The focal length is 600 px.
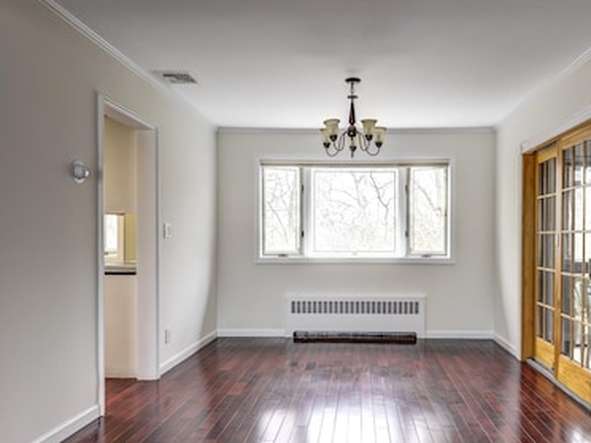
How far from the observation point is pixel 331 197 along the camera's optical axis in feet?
23.6

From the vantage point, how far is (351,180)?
717 cm

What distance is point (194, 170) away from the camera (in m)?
6.23

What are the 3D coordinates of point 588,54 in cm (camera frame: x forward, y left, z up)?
(400, -201, 114)

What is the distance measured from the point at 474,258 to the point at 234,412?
3.83 m

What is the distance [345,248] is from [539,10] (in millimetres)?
4206

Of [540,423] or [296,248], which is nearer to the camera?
[540,423]

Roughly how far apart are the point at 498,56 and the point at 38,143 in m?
3.01

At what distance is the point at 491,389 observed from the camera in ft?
15.0

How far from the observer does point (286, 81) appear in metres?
4.92

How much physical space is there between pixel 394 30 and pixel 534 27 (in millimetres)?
847

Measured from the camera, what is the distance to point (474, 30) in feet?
12.0

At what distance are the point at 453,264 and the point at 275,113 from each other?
106 inches

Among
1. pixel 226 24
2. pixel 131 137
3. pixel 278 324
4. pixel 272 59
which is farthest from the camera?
pixel 278 324

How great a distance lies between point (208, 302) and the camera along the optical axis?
267 inches

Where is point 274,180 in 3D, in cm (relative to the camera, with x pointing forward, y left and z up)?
(720, 24, 49)

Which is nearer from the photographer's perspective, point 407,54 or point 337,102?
point 407,54

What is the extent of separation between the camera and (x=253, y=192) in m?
7.13

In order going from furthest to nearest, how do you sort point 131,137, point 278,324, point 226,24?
point 278,324
point 131,137
point 226,24

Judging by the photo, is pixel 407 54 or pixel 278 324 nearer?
pixel 407 54

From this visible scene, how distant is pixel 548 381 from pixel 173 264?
3427 millimetres

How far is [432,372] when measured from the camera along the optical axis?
17.1ft

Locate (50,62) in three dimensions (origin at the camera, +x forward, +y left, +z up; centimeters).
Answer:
(350, 136, 89)
